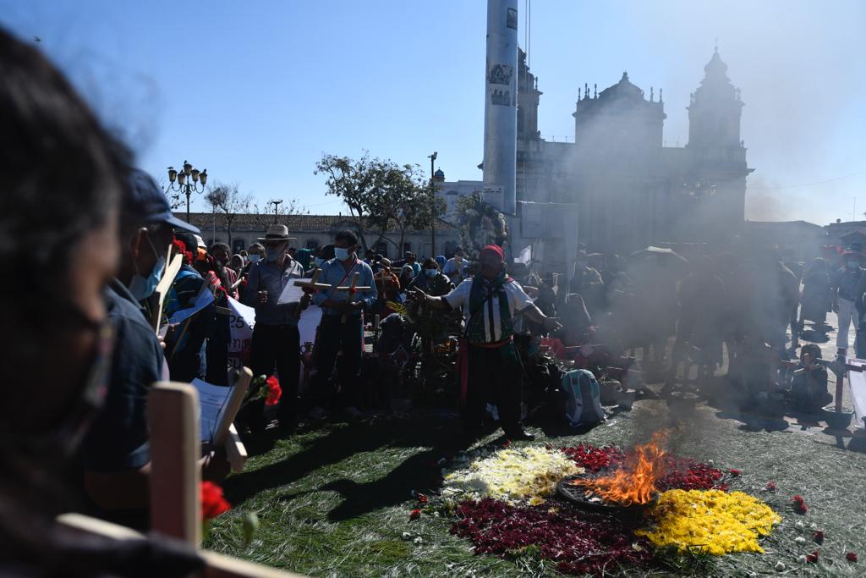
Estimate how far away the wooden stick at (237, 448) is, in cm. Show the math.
Edge pixels: (231, 423), (239, 472)
True size ≈ 17.4 cm
Apparent size = √((239 - 231)² + (472 - 423)²) = 50 px
Focal length ≈ 650 px
Distance = focal length × true size / apparent size = 650 × 17.4 / 50 = 226.2 cm
